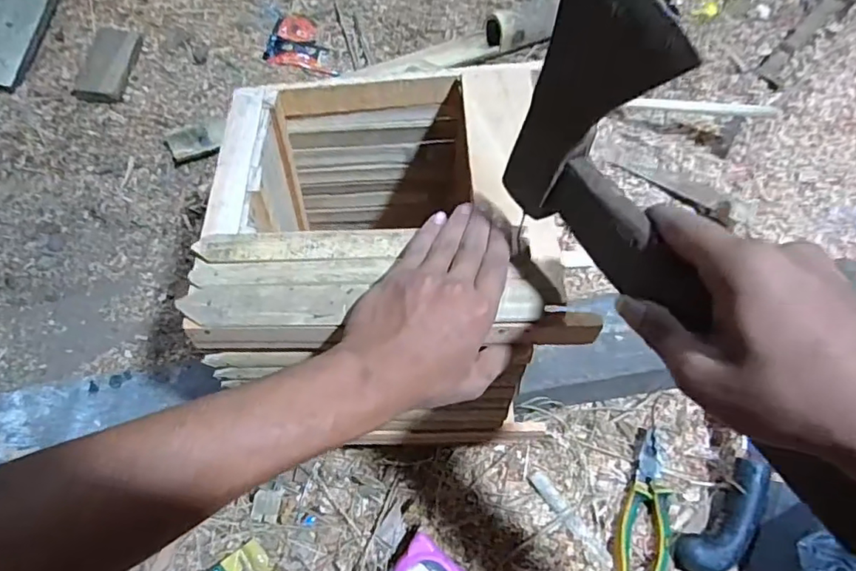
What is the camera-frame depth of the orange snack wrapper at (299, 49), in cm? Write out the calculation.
Opposite edges: (263, 54), (337, 71)
True size across the line of sight ≈ 13.4 cm
Size in the image = √((337 - 263)² + (71 - 54)²) = 76 px
Focal length ≈ 540 px
Distance = focal length × true size / size in the image = 540 × 13.4 / 76 = 95.2 cm
